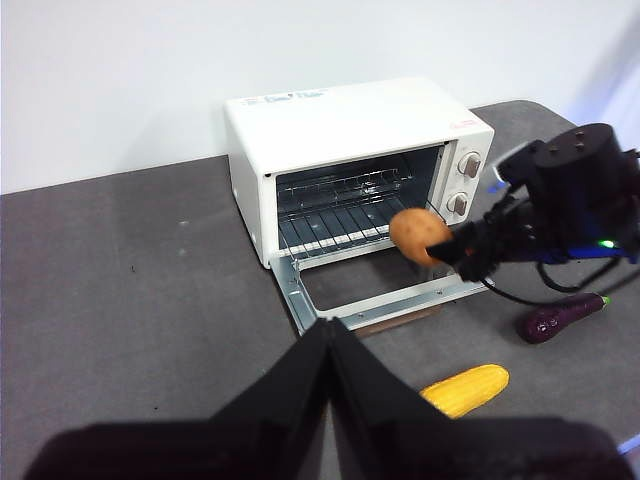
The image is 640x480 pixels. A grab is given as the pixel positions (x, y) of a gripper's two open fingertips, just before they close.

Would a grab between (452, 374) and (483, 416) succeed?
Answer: Yes

